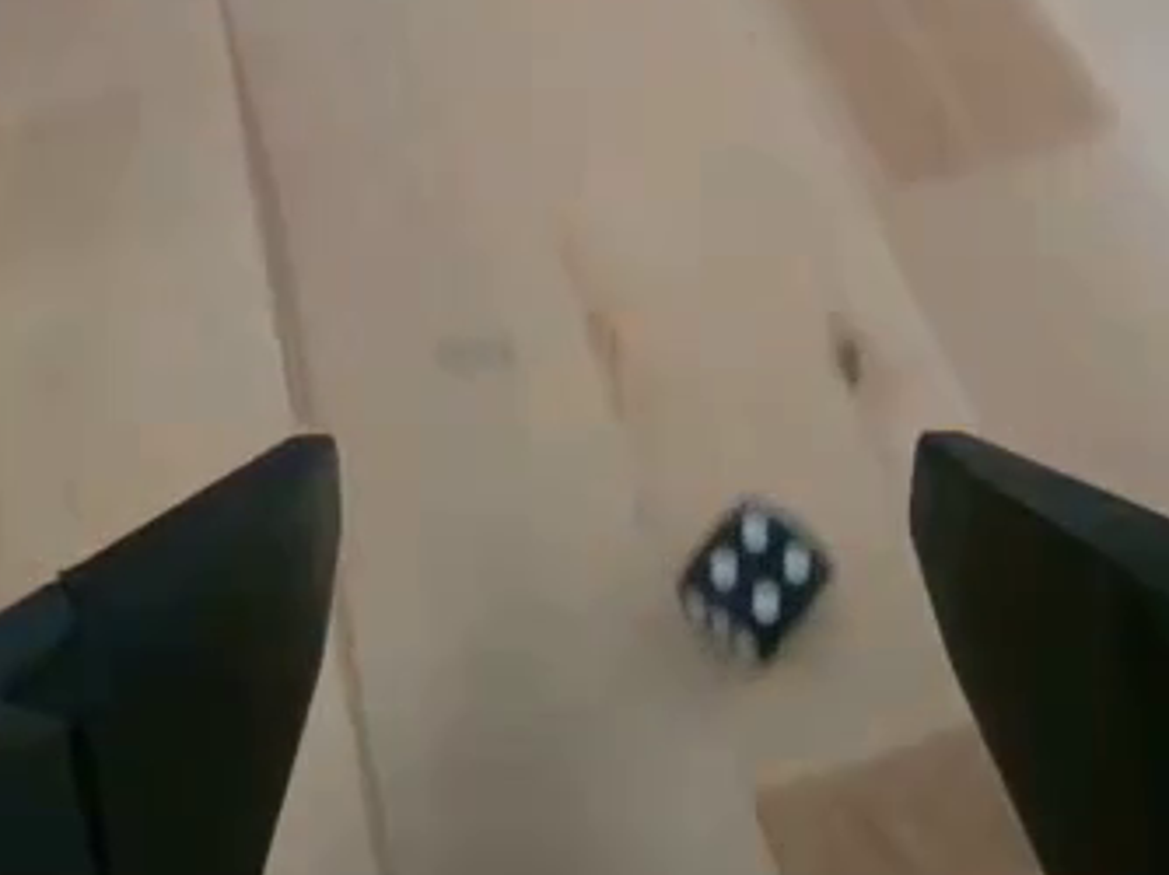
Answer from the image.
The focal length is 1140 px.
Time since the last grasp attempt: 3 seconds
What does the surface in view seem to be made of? It seems to be made of wood.
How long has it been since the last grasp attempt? It has been 3 seconds.
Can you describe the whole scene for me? A small black die with white dots sits on a pale wooden surface. Two dark gripper fingers reach in from the left and right edges, with the die in the gap between them. The picture is a bit blurry.
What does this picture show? It shows a black die with white dots on a light wooden surface, between two dark gripper fingers.
